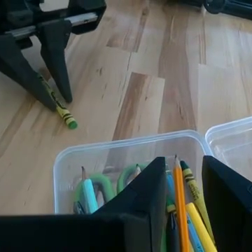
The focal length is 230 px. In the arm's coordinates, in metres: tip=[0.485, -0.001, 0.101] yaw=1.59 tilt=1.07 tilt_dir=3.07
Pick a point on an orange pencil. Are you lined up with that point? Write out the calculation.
Orange pencil: at (177, 189)
Going straight down, the gripper lands at: (153, 227)
Offset right in the image ~ 0.015 m
Offset up in the image ~ 0.024 m
Image right, in the arm's axes = (cos(yaw), sin(yaw)) = (cos(1.59), sin(1.59)) = (-0.019, 1.000)
Image up, in the arm's axes = (-sin(yaw), cos(yaw)) = (-1.000, -0.019)
Move = offset right * image right + offset up * image up = 0.015 * (-0.019, 1.000) + 0.024 * (-1.000, -0.019) = (-0.024, 0.015) m
New position = tip + move = (0.485, -0.001) + (-0.024, 0.015) = (0.461, 0.014) m
Distance to move = sqrt((-0.024)**2 + 0.015**2) = 0.028 m
Lined up (within 0.02 m)? 0.028 >= 0.02, so no
